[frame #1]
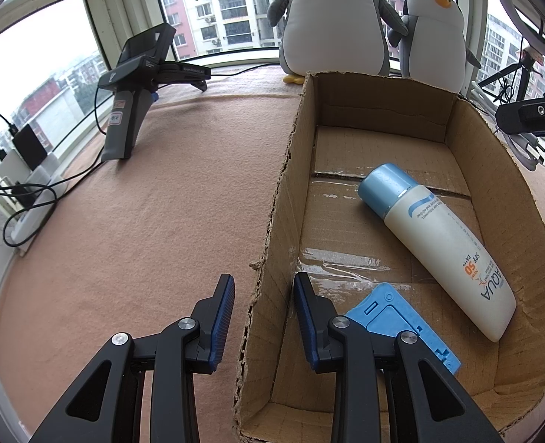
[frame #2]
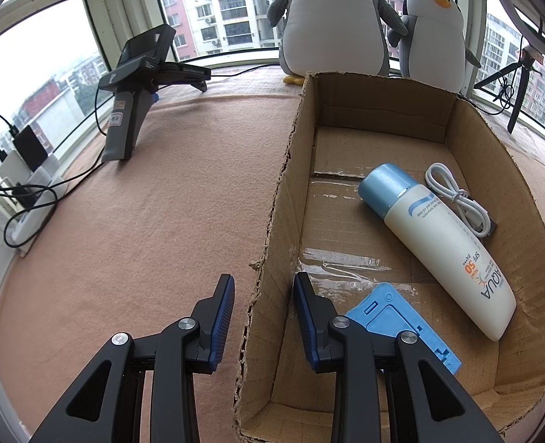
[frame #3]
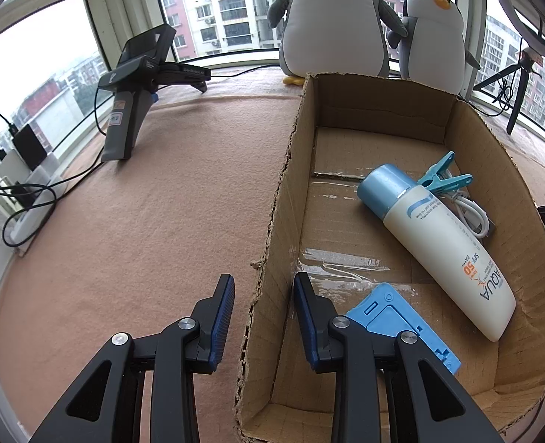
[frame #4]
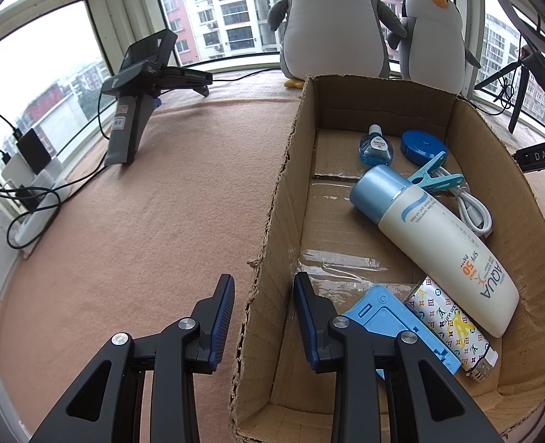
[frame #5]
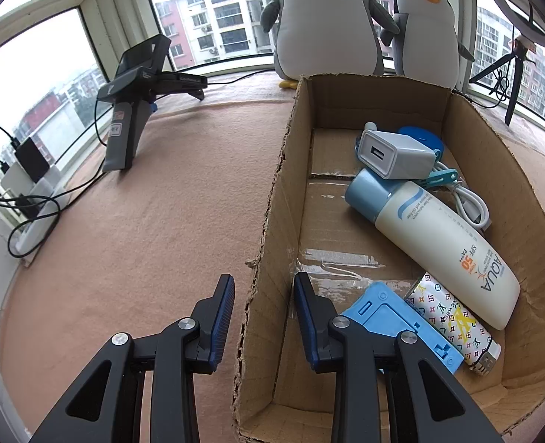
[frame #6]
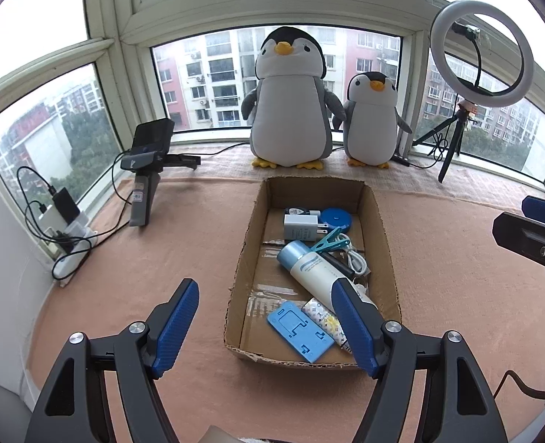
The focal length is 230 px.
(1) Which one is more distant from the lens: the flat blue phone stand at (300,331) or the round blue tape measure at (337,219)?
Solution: Comparing the round blue tape measure at (337,219) and the flat blue phone stand at (300,331), the more distant object is the round blue tape measure.
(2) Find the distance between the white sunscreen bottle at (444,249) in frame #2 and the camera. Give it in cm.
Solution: The image puts the white sunscreen bottle at (444,249) in frame #2 at a depth of 9.5 centimeters.
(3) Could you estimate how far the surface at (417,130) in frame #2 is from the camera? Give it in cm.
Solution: The depth of the surface at (417,130) in frame #2 is 18.6 centimeters.
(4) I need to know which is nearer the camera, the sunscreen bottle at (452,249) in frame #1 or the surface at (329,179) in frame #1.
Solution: Of the sunscreen bottle at (452,249) in frame #1 and the surface at (329,179) in frame #1, the camera is closer to the sunscreen bottle at (452,249) in frame #1.
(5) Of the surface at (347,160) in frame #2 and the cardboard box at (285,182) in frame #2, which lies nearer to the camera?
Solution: Of the two, the surface at (347,160) in frame #2 and the cardboard box at (285,182) in frame #2, the one nearest the camera is the cardboard box at (285,182) in frame #2.
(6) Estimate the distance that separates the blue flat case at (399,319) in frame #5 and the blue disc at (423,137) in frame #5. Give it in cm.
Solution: As the crow flies, the blue flat case at (399,319) in frame #5 to the blue disc at (423,137) in frame #5 is 16.2 centimeters.
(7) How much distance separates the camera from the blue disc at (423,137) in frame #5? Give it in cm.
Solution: In camera coordinates, the blue disc at (423,137) in frame #5 has a depth of 16.6 centimeters.
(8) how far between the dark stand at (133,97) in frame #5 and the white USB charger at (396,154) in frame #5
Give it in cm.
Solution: Taking depth into account, the dark stand at (133,97) in frame #5 and the white USB charger at (396,154) in frame #5 are 29.4 centimeters apart.
